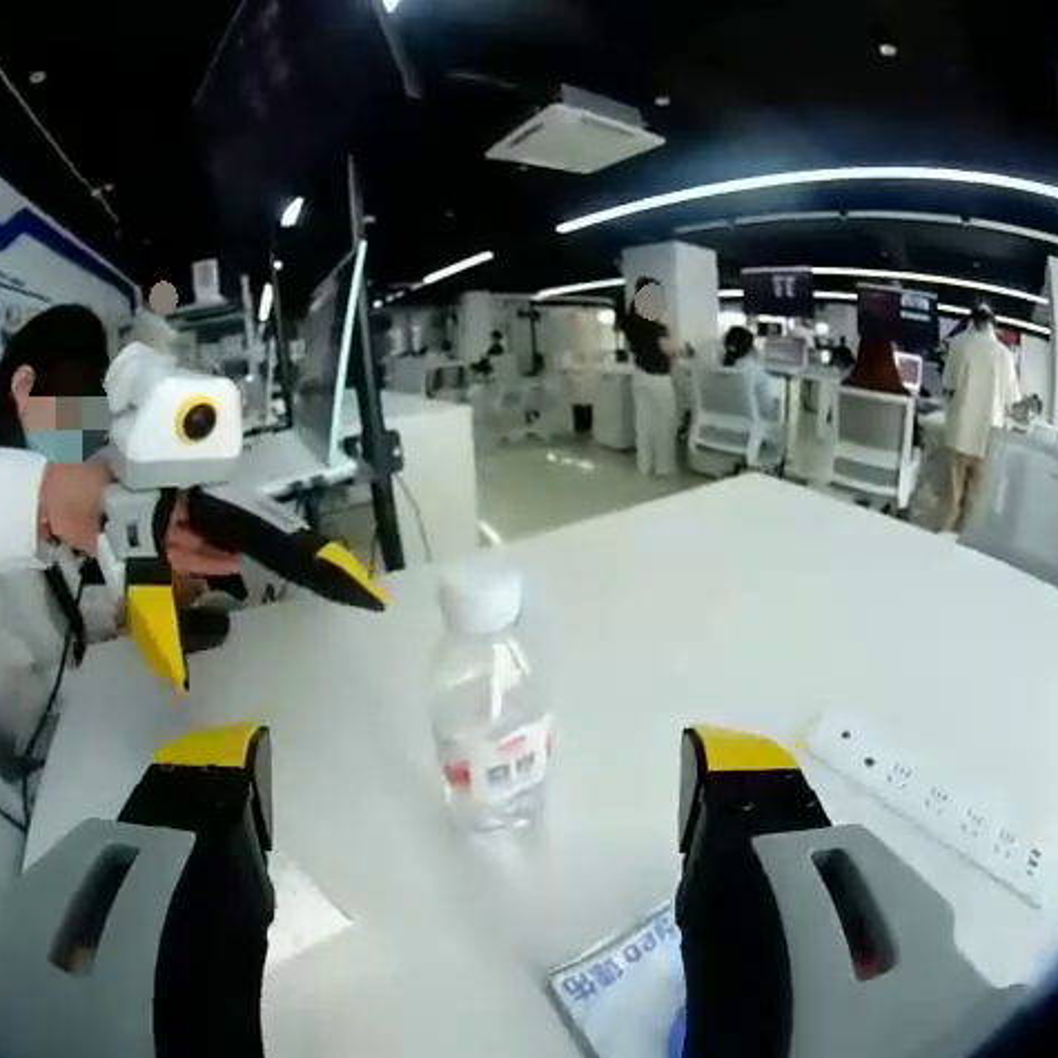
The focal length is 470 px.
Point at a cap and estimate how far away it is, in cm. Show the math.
Position in the image: (479, 595)
Edges: (439, 594), (522, 594)
Apparent size = 522 - 439 = 83 px
Actual size ≈ 3.2 cm
Depth = focal length × actual size / apparent size = 470 × 3.2 / 83 = 18.1 cm
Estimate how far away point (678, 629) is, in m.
0.414
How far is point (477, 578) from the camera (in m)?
0.181
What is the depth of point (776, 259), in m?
3.899
